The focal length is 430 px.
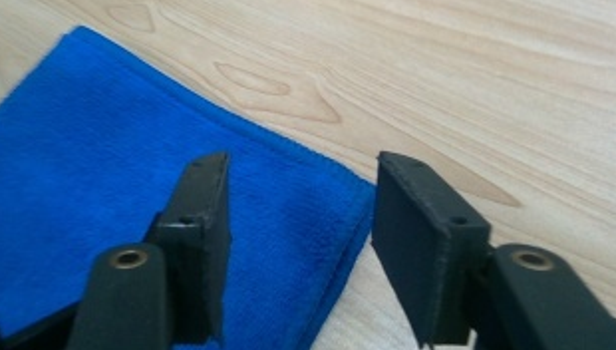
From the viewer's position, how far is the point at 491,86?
187 millimetres

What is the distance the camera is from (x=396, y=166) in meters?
0.097

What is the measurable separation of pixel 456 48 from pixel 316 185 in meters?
0.094

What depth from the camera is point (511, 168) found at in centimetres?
17.0

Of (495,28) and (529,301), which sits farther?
(495,28)

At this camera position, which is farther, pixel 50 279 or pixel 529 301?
pixel 50 279

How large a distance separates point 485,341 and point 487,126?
125 millimetres

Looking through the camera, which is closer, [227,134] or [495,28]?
[227,134]

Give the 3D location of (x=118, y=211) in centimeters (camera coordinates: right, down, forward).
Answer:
(-7.0, 1.4, 15.3)

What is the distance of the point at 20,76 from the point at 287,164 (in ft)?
0.430

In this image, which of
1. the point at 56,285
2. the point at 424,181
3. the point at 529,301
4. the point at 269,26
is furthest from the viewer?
the point at 269,26

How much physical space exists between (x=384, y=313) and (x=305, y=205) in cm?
4.4

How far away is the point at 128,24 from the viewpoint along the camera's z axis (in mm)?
198

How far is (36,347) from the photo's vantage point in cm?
5.9

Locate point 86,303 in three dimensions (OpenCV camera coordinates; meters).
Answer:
(-0.030, 0.017, 0.056)

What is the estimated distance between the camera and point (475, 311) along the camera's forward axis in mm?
73

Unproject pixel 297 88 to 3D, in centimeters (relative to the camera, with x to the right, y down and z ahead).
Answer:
(-0.5, -3.7, 18.4)

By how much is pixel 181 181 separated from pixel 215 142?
79mm

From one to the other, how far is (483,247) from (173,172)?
0.389ft

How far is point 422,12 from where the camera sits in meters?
0.206

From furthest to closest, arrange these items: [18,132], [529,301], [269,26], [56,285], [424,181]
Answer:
[269,26] → [18,132] → [56,285] → [424,181] → [529,301]

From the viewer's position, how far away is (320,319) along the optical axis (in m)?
0.141

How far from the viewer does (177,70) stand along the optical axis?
0.612 feet
